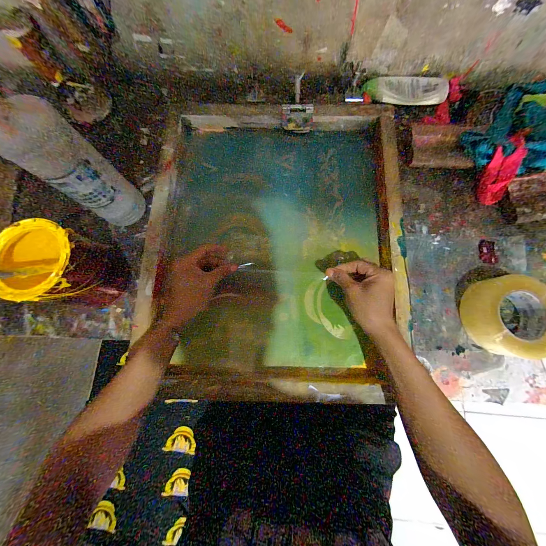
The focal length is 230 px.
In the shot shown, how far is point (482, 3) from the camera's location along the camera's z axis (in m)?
0.389

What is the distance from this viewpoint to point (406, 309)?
38.0 cm

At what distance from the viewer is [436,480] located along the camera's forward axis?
0.904 feet

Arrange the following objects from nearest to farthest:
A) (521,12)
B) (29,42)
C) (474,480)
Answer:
(474,480) < (521,12) < (29,42)

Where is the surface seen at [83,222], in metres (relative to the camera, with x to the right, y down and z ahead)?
(-0.318, -0.085, 0.385)

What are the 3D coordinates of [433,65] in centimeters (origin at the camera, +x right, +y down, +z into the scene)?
(33.4, -43.2, 47.7)

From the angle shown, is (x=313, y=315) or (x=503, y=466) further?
(x=503, y=466)

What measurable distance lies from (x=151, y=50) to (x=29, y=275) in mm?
504

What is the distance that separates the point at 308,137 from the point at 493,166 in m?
0.353

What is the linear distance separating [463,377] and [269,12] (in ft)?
2.392

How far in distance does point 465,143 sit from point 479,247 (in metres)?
0.203

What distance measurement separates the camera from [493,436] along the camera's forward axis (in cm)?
108.4

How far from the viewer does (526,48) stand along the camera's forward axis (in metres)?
0.439

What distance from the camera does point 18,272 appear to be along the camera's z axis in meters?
0.322

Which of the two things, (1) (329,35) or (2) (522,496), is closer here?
(1) (329,35)

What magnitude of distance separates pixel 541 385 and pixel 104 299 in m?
0.758

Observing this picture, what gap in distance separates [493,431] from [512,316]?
1134 mm

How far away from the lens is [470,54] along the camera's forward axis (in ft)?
1.495

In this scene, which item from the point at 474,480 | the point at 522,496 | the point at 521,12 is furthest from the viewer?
the point at 522,496

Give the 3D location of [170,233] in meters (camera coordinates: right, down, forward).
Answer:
(-0.186, -0.071, 0.414)

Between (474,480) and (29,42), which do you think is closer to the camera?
(474,480)

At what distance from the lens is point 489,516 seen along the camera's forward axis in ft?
0.776

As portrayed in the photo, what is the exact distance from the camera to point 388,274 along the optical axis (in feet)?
1.118
